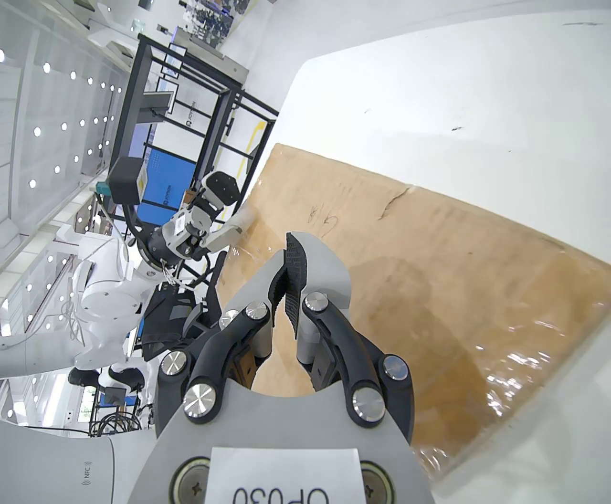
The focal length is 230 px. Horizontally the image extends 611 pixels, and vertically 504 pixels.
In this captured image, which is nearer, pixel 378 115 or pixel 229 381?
pixel 229 381

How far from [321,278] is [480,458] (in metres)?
0.252

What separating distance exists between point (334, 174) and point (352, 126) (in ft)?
0.977

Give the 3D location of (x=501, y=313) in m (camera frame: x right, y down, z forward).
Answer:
(0.081, 0.026, 0.083)

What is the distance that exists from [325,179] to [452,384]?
0.156 metres

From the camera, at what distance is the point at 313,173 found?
0.206 meters

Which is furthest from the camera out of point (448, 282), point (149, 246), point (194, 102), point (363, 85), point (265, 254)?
point (194, 102)

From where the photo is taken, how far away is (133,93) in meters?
0.873

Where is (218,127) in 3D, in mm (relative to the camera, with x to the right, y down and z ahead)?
(-381, -595, 1128)

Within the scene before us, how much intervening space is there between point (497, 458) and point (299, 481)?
0.838 feet

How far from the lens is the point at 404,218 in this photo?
0.414 feet

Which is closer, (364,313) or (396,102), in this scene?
(364,313)

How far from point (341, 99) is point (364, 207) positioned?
42.2cm

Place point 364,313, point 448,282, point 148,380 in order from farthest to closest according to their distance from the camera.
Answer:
point 148,380
point 364,313
point 448,282

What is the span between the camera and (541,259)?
0.077 metres

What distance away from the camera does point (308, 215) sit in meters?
0.202

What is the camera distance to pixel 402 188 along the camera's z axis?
0.131 m

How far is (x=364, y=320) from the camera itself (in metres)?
0.133

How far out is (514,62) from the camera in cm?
21.4

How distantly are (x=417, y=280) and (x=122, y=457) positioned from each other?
1.840ft

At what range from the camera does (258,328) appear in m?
0.082

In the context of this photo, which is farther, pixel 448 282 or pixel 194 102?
pixel 194 102

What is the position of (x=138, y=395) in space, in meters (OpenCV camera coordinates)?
(-1.154, 1.106, 1.650)
